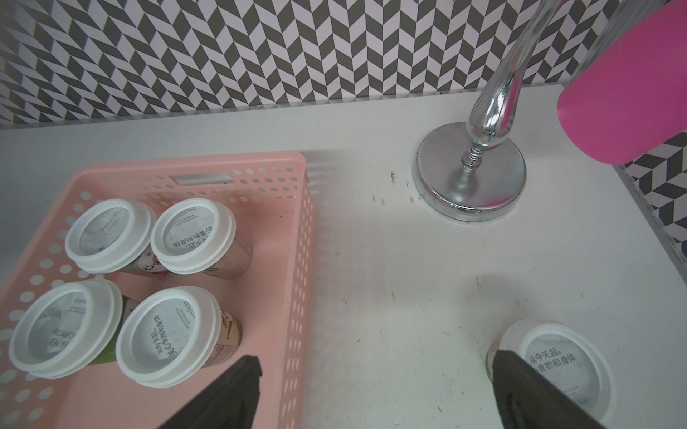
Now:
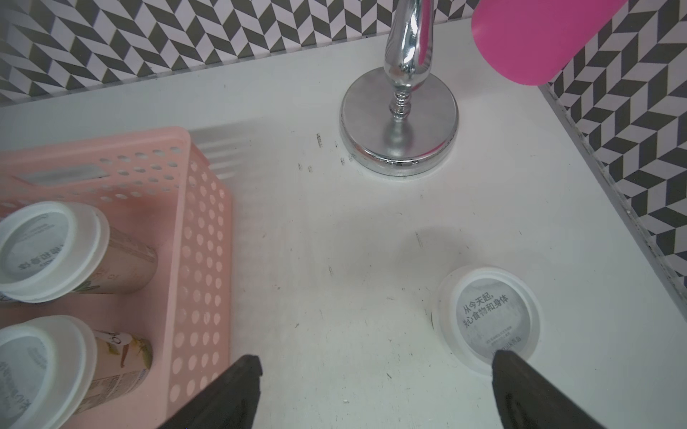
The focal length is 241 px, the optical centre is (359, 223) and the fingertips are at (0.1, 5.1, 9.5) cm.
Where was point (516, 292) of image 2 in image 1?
[586, 354]
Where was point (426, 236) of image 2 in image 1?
[485, 281]
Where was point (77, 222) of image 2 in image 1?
[219, 217]
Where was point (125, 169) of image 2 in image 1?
[246, 179]
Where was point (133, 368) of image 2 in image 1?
[231, 342]
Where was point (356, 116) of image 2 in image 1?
[430, 162]
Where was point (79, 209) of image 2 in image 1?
[220, 207]
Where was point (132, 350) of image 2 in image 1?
[233, 326]
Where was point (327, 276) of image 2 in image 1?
[389, 301]
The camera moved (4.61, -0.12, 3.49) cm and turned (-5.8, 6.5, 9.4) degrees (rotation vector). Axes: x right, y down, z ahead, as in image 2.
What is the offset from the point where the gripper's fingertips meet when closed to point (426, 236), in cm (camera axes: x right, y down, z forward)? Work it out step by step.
Match in image 1: (485, 281)
Lens distortion: small
With the camera's turn undone = (485, 281) rotated by (5.8, -6.5, -9.4) degrees = (456, 236)
Disparity in x = 456 - 426 = 30 px
Pixels from centre = 456 - 359 = 97 px
Depth = (focal length * move right - pixels from centre * move ahead) / disparity = (241 * 4.61 - 97 * 3.49) / 30 = (1111.01 - 338.53) / 30 = 772.48 / 30 = 25.7 cm
Right of the camera ~ 7.2 cm
Down from the camera ~ 1.2 cm
Offset = (right, down, depth) - fingertips = (7.2, 1.2, 25.7) - (0.1, 5.1, 9.5) = (7.1, -3.9, 16.2) cm
Between the fingers? no
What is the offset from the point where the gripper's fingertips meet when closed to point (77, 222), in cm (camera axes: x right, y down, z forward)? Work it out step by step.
Match in image 1: (219, 217)
Lens distortion: small
With the camera's turn undone = (219, 217) rotated by (5.8, -6.5, -9.4) degrees = (178, 218)
Disparity in x = 178 - 77 = 101 px
Pixels from centre = 178 - 359 = -181 px
Depth = (focal length * move right - pixels from centre * move ahead) / disparity = (241 * 4.61 - (-181) * 3.49) / 101 = (1111.01 - (-631.69)) / 101 = 1742.7 / 101 = 17.3 cm
Right of the camera ~ -20.4 cm
Down from the camera ~ -0.1 cm
Offset = (right, down, depth) - fingertips = (-20.4, -0.1, 17.3) - (0.1, 5.1, 9.5) = (-20.5, -5.2, 7.8) cm
Between the fingers? no
